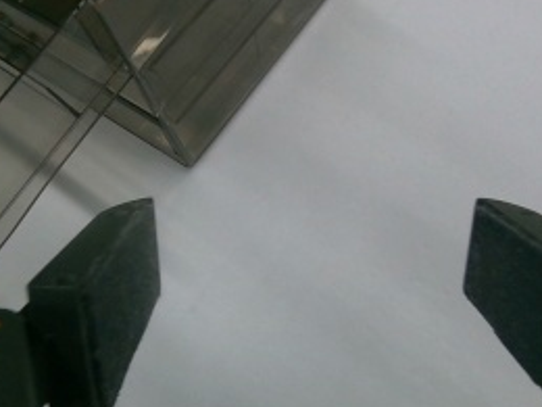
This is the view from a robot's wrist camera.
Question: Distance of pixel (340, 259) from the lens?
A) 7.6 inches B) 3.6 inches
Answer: A

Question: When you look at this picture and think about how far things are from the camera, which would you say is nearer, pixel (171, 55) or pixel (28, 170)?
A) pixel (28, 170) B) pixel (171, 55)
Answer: A

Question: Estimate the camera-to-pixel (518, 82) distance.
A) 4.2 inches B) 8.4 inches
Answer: B

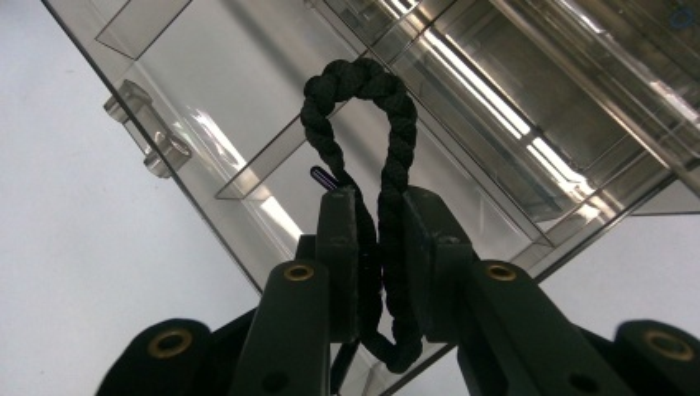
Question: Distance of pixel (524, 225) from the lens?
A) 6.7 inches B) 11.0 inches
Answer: A

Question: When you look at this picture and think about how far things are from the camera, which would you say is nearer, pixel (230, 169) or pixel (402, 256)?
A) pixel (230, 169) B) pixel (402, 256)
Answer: B

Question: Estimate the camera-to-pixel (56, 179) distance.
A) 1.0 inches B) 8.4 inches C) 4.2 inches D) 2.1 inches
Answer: B

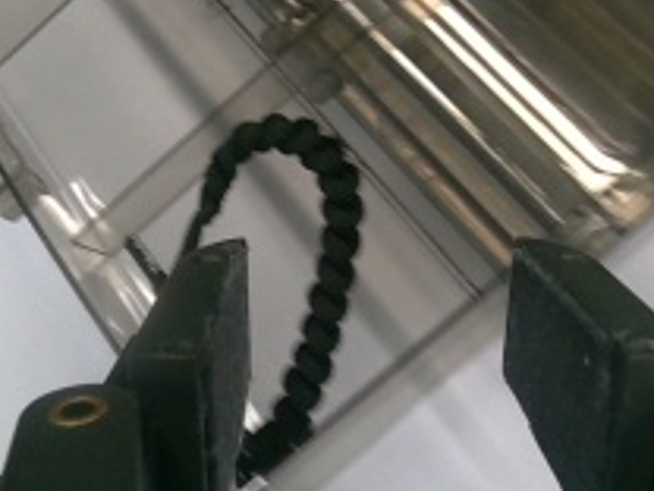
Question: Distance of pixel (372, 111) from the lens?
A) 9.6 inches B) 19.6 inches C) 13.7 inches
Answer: A

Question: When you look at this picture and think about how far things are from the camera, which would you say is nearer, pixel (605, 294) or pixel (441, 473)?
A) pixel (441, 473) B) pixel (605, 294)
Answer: B

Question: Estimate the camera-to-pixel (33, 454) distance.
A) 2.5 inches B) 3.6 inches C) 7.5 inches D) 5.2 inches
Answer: A

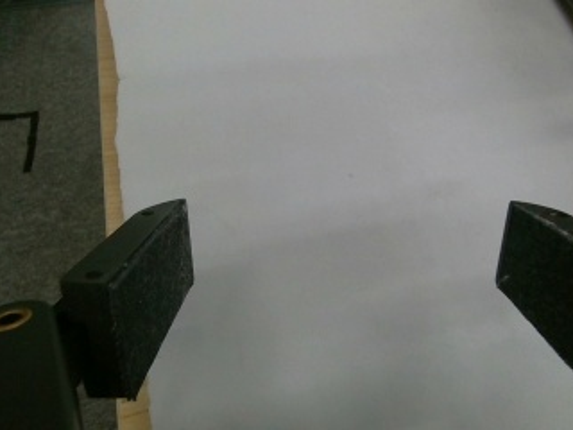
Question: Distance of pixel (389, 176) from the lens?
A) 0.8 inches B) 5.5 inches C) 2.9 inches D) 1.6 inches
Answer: B

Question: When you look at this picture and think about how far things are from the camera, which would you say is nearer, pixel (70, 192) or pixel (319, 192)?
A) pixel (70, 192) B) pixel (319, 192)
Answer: B

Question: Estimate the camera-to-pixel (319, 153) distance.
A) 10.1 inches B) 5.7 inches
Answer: B

